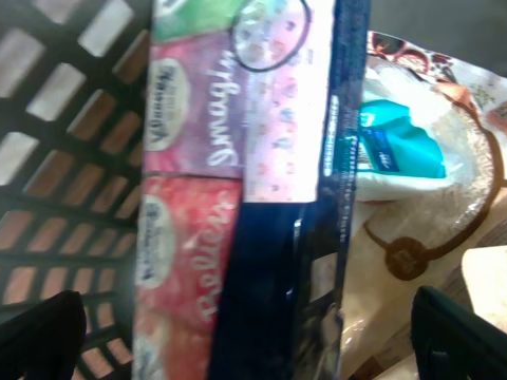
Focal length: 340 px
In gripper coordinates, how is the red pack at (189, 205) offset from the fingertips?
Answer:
Head 1.4 centimeters to the left, 1.5 centimeters up and 3.4 centimeters forward.
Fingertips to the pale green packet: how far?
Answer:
About 10.1 centimeters straight-line.
